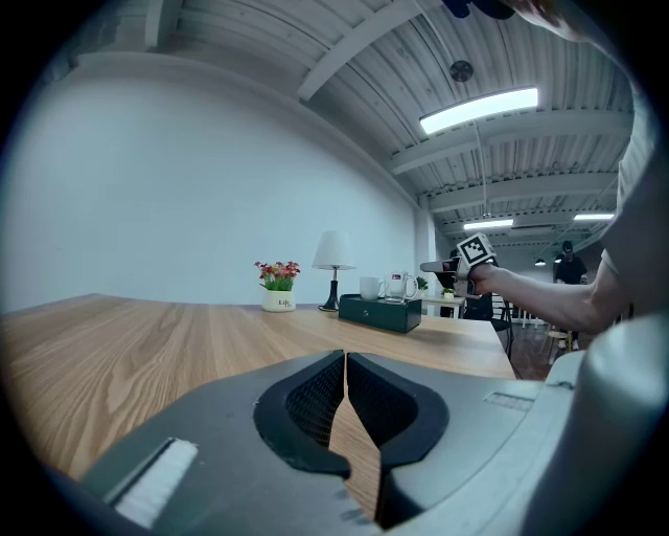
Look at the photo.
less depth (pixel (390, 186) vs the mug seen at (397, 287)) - The mug seen at (397, 287).
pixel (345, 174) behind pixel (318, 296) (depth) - 0.22 m.
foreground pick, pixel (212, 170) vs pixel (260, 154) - Pixel (212, 170).
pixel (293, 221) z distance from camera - 1.25 m.
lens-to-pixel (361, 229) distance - 1.78 m.
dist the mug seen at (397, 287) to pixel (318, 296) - 1.02 m.
